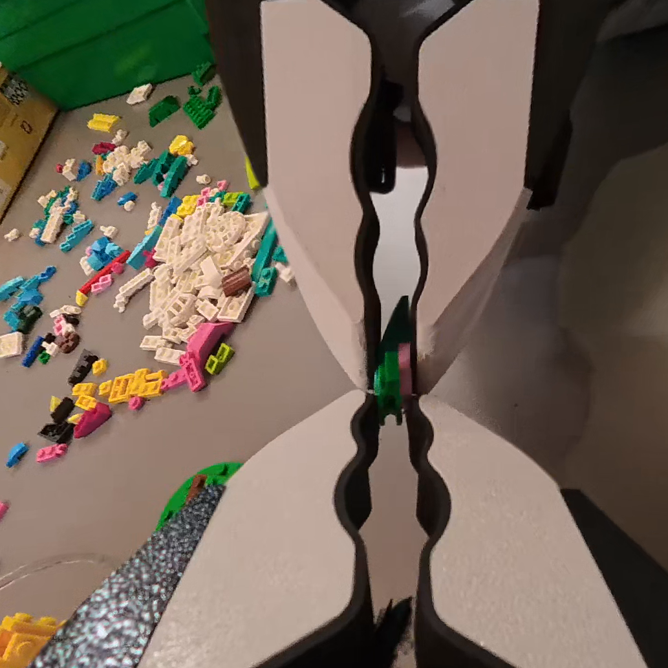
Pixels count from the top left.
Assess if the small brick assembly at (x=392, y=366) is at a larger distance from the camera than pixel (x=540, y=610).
Yes

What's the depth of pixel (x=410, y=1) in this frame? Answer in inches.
I'd estimate 6.2 in.

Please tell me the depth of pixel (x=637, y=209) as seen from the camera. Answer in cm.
Looks like 20.0 cm.

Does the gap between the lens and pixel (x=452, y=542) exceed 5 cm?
Yes

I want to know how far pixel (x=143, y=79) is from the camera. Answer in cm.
The depth is 54.9 cm.

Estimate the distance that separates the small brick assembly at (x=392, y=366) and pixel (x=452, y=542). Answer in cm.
Straight line: 5.9 cm.

